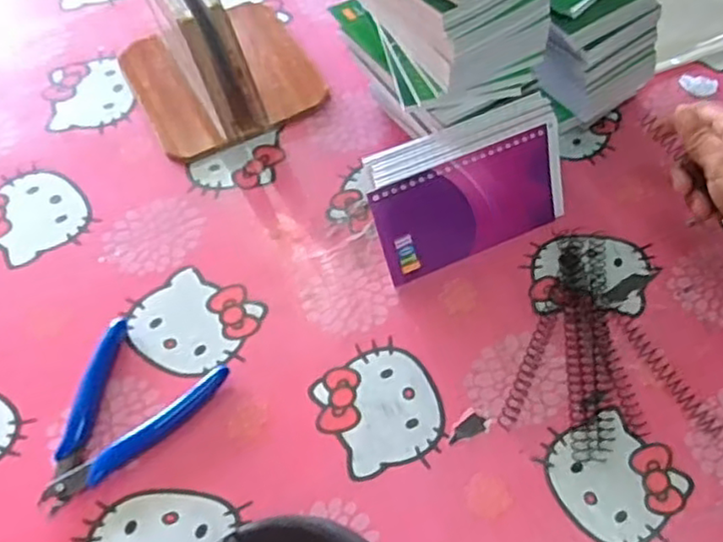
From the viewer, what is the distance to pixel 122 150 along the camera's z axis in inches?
22.55

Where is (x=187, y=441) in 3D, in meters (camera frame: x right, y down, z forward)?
(-0.102, 0.106, 0.437)

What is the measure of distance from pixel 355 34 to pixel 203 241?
18.8 cm

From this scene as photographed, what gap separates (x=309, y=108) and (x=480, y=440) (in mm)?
308

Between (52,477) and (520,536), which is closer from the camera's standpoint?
(520,536)

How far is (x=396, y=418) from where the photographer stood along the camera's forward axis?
1.393ft

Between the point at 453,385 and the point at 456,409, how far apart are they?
0.054 ft

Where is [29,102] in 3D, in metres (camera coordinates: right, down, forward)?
(-0.259, -0.133, 0.616)

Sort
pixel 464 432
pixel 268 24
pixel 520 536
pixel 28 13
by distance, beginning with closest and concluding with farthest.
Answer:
1. pixel 520 536
2. pixel 464 432
3. pixel 268 24
4. pixel 28 13

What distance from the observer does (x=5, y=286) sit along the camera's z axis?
52.0 cm

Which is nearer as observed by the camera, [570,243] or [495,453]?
[495,453]

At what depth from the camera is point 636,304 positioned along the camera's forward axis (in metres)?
0.439

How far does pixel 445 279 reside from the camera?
0.469m

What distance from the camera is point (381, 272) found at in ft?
1.571

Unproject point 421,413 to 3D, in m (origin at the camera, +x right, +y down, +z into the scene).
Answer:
(0.039, 0.091, 0.424)

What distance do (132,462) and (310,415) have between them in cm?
10.7

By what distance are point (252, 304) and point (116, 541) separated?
164 millimetres

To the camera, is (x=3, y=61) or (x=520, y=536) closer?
(x=520, y=536)

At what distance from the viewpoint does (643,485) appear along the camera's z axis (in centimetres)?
37.7

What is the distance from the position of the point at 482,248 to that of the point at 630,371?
0.136 meters

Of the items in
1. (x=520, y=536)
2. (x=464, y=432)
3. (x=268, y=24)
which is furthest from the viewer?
(x=268, y=24)

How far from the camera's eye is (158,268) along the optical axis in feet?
1.676

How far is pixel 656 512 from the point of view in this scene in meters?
0.367
